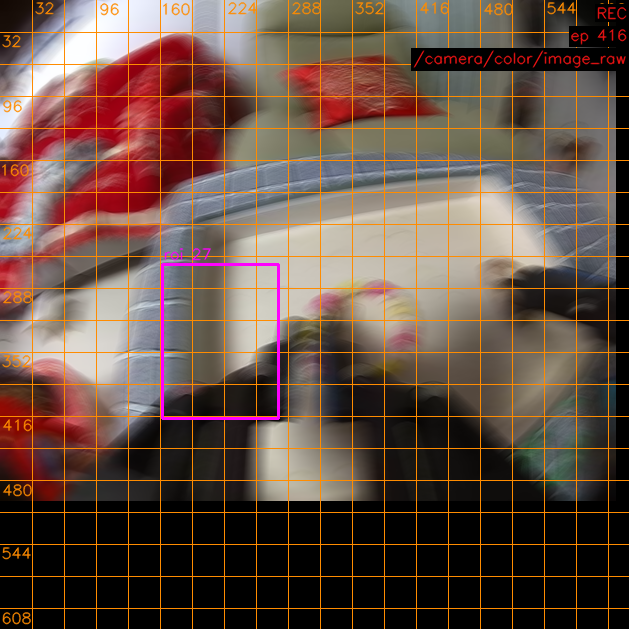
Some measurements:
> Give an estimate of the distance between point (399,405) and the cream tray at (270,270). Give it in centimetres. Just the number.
13.3
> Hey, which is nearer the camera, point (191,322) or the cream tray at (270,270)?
point (191,322)
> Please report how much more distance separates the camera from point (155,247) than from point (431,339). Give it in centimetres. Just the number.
7.7
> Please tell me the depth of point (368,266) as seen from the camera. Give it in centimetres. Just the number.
17.0
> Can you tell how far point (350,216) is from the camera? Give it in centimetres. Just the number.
20.2
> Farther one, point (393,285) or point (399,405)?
point (393,285)
